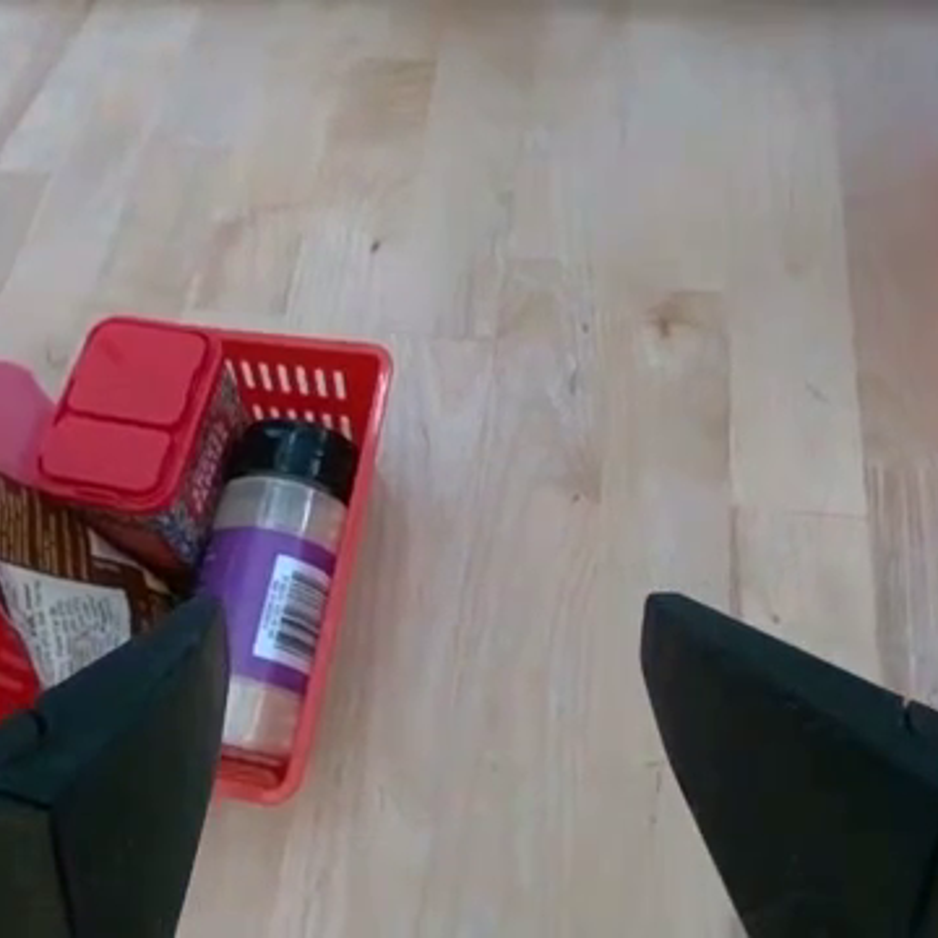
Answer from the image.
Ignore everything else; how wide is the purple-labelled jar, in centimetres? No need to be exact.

Approximately 4 centimeters

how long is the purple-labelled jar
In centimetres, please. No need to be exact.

Approximately 11 centimeters

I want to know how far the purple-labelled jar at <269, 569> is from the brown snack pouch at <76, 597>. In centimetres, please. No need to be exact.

Approximately 6 centimeters

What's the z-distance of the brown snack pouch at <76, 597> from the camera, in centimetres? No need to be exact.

Approximately 25 centimeters

